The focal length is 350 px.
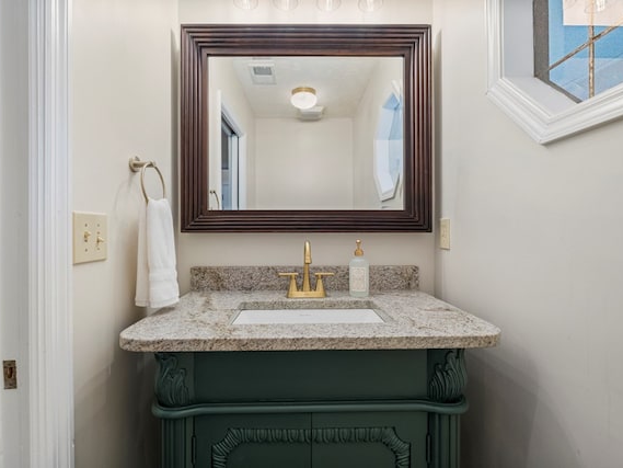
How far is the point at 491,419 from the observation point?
106 centimetres

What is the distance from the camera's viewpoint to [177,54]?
139cm

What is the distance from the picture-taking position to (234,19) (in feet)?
4.55

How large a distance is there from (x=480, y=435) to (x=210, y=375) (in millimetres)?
880

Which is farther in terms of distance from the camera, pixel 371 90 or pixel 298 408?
pixel 371 90

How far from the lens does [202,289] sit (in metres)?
1.37

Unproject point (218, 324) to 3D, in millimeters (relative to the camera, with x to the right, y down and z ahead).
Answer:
(-239, 233, 893)

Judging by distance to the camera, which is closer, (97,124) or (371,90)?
(97,124)

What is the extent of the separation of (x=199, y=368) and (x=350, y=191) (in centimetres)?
86

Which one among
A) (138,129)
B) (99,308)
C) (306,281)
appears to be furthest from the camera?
(306,281)

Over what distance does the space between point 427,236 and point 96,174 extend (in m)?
1.17

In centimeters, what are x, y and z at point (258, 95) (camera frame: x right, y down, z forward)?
(-21, -55, 140)

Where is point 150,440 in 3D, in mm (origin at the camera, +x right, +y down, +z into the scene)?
(-560, 715, 1205)

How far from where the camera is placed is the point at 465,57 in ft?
3.93

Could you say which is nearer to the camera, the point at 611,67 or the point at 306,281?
the point at 611,67

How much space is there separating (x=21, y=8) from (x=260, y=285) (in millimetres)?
1024

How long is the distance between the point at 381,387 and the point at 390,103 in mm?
1057

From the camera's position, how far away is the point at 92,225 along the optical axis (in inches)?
32.5

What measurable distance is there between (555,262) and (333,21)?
119 centimetres

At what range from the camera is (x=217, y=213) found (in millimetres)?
1366

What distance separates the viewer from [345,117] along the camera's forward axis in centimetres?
140

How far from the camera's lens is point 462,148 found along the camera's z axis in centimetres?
121

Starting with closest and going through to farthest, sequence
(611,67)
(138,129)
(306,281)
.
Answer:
1. (611,67)
2. (138,129)
3. (306,281)
